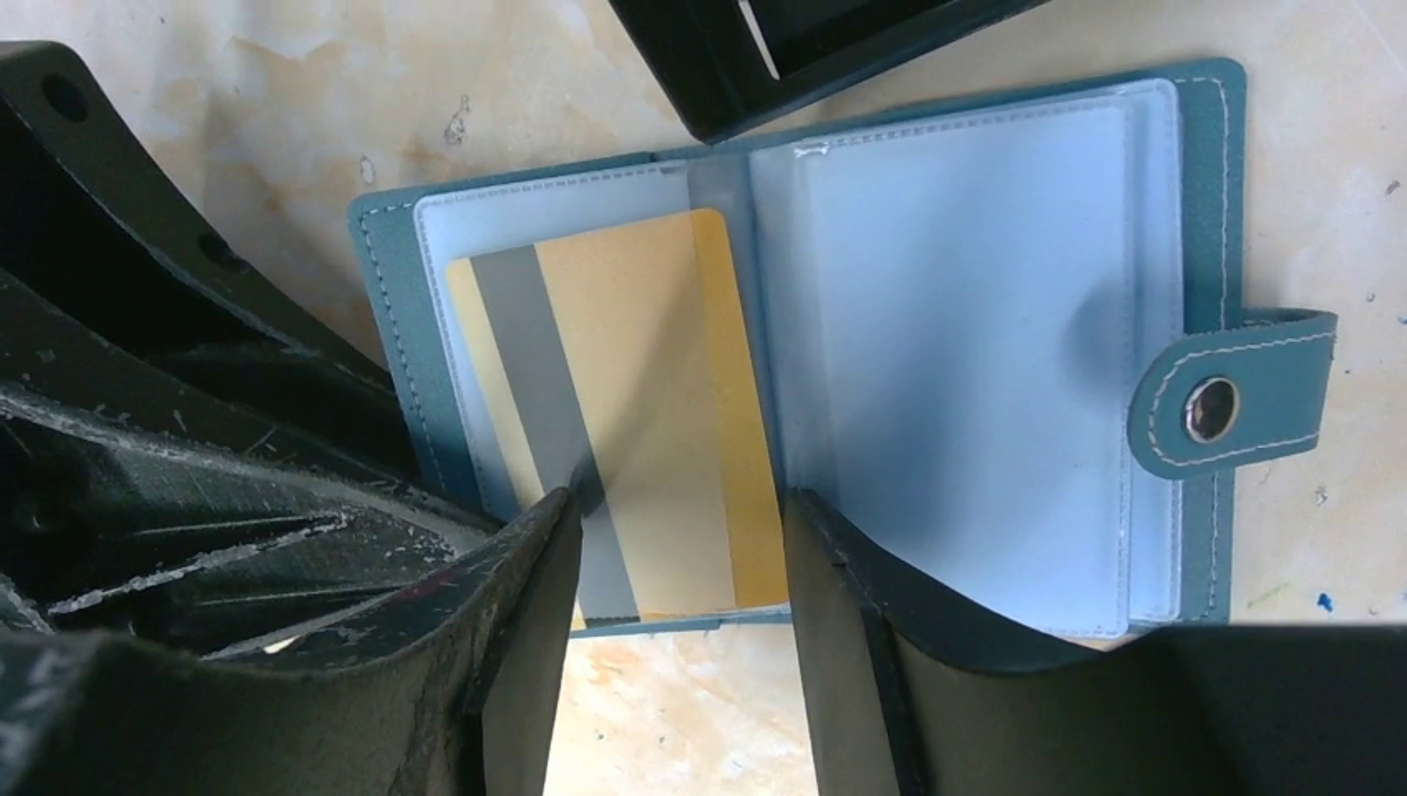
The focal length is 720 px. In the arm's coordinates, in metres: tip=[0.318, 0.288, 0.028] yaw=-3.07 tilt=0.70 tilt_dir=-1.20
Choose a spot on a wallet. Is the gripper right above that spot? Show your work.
Wallet: at (891, 310)
Where the gripper would land: (684, 501)
Error right in the image ~ 0.039 m
Error up in the image ~ 0.040 m
Image right, in the arm's axes = (cos(yaw), sin(yaw)) = (cos(-3.07), sin(-3.07)) = (-0.997, -0.072)
Image up, in the arm's axes = (-sin(yaw), cos(yaw)) = (0.072, -0.997)
Move = error right * image right + error up * image up = 0.039 * (-0.997, -0.072) + 0.040 * (0.072, -0.997) = (-0.036, -0.043) m
New position = tip + move = (0.318, 0.288) + (-0.036, -0.043) = (0.282, 0.245) m
Length of the move = sqrt((-0.036)**2 + (-0.043)**2) = 0.056 m
Lined up (within 0.02 m)? 0.056 >= 0.02, so no
